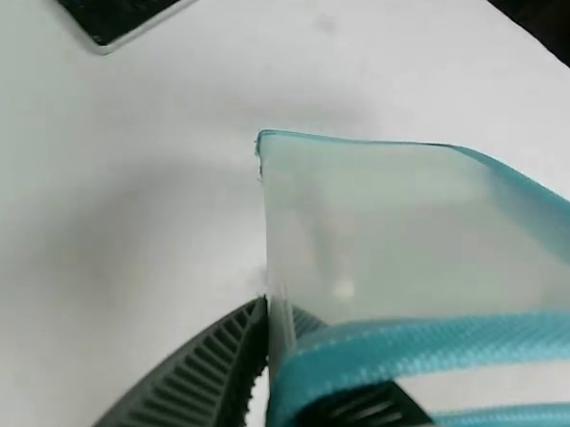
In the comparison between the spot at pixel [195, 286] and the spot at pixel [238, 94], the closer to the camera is the spot at pixel [195, 286].
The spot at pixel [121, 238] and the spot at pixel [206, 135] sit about 10.7cm from each other.
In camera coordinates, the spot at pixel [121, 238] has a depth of 33.1cm.
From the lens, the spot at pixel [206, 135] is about 36.3cm away.
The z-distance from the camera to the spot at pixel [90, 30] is 37.2cm.
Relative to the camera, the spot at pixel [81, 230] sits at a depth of 33.0cm.
